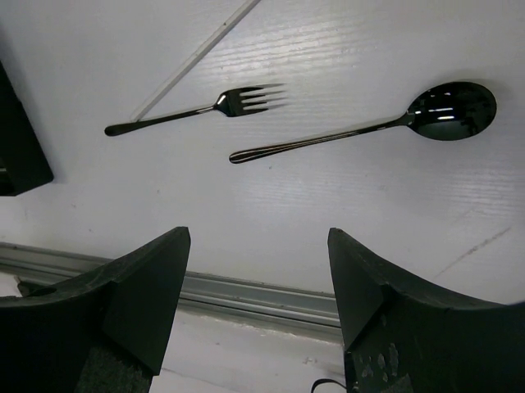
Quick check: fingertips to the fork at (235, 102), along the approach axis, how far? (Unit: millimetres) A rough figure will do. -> Approximately 160 mm
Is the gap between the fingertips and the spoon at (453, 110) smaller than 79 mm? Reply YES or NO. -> NO
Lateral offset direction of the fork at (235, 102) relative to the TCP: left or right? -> Left
